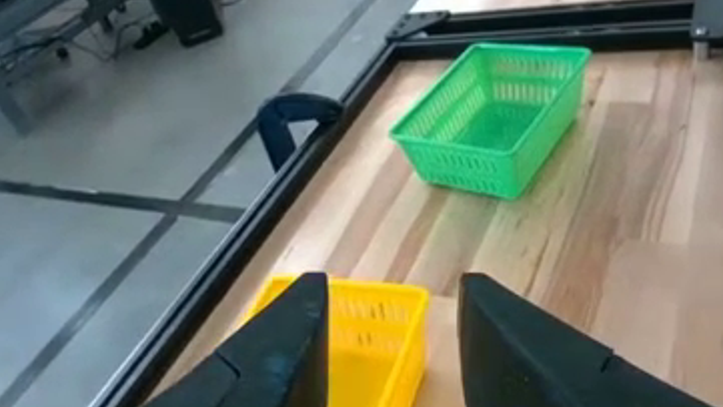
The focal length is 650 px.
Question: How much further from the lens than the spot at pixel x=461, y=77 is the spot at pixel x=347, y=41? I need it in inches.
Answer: Approx. 97.0 inches.

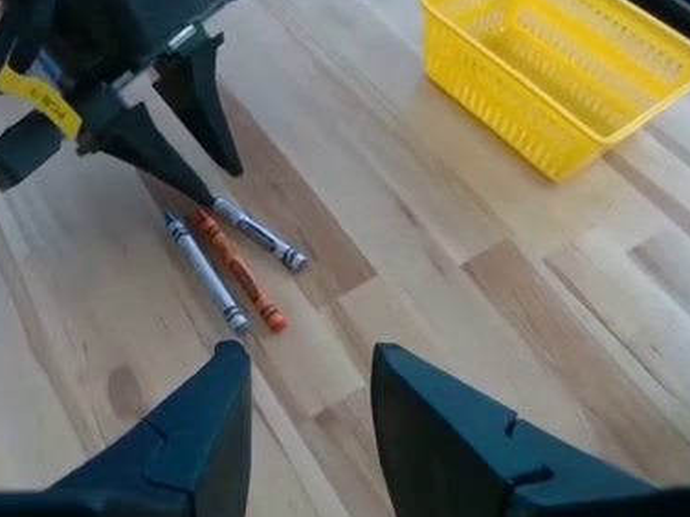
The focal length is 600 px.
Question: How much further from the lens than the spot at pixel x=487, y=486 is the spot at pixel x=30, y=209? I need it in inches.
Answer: Approx. 10.8 inches.

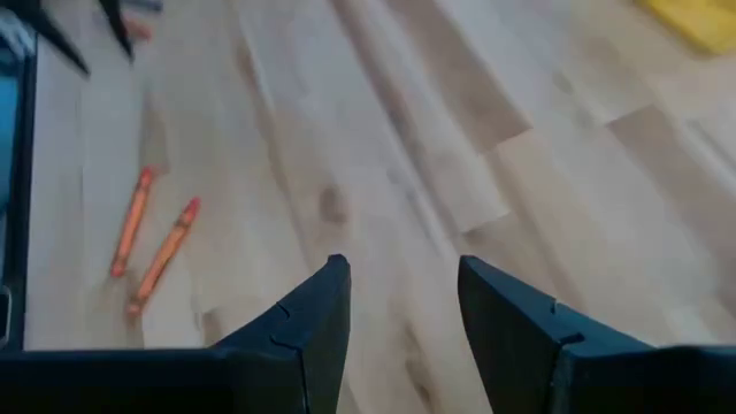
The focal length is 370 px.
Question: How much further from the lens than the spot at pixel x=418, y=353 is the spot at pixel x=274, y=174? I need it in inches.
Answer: Approx. 2.7 inches.

